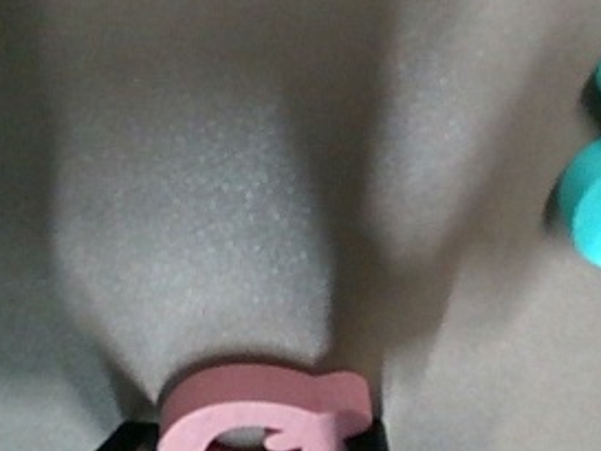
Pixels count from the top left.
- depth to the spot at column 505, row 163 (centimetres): 12.2
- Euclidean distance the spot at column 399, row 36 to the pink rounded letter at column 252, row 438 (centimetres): 8.3
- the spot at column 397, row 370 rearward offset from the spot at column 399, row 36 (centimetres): 4.1
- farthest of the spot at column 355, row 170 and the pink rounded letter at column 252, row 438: pink rounded letter at column 252, row 438
